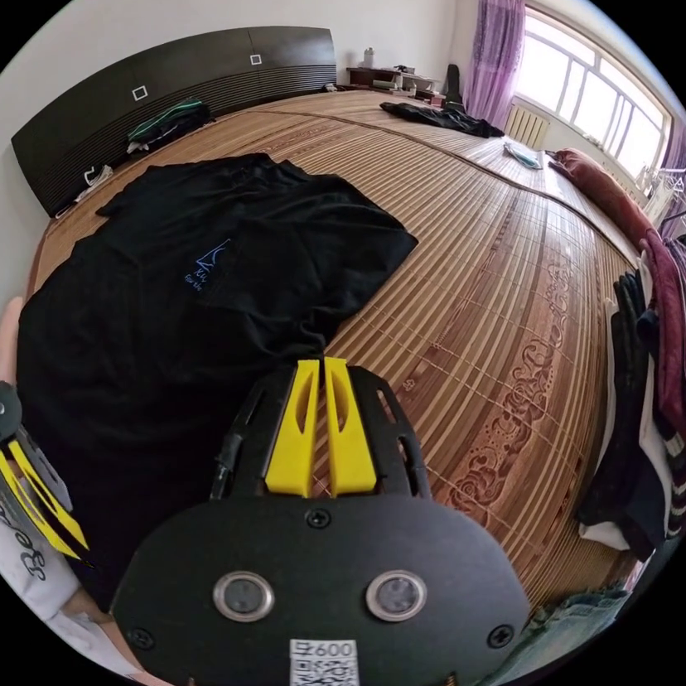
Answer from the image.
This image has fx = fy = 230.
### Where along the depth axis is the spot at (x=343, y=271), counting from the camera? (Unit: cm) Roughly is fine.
It's 32 cm away.

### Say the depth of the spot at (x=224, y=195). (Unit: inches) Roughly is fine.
17 in or so.

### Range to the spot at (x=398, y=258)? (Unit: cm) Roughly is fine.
Around 33 cm.

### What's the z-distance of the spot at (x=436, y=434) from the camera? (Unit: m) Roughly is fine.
Around 0.22 m.

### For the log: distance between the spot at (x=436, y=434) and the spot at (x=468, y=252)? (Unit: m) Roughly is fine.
Close to 0.30 m.

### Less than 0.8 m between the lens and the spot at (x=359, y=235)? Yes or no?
yes

